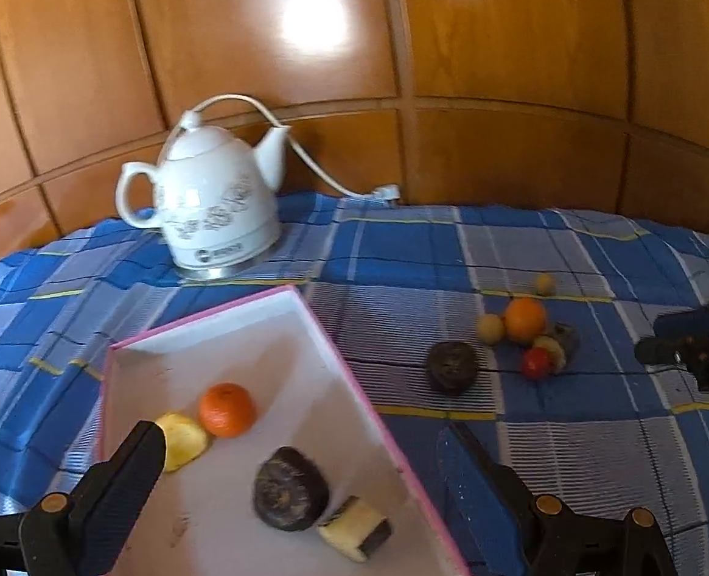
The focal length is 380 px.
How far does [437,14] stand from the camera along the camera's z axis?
411 millimetres

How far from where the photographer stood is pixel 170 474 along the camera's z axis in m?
0.214

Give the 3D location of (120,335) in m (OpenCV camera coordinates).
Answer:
(-0.252, 0.048, 0.345)

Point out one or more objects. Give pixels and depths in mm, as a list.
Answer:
- cut chunk [354, 528]: 159 mm
- pink-rimmed white tray [345, 375]: 253 mm
- white floral kettle [213, 218]: 390 mm
- dark round fruit [291, 489]: 176 mm

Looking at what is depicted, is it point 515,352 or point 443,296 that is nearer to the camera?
point 515,352

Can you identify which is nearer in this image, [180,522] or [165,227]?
[180,522]

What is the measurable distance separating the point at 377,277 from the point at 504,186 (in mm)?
306

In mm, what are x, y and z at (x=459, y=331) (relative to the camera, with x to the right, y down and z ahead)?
(95, 38, 328)

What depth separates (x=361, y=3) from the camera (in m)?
0.411

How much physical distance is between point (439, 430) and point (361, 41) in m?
0.491

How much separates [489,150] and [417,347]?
1.209ft

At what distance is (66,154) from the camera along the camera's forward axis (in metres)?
0.553

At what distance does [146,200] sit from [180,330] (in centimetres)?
43.5

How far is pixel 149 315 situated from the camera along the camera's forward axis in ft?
1.232

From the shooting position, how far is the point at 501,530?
6.8cm

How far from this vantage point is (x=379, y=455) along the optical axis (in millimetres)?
221

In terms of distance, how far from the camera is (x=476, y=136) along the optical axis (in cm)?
51.2

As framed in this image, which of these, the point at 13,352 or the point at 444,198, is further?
the point at 444,198
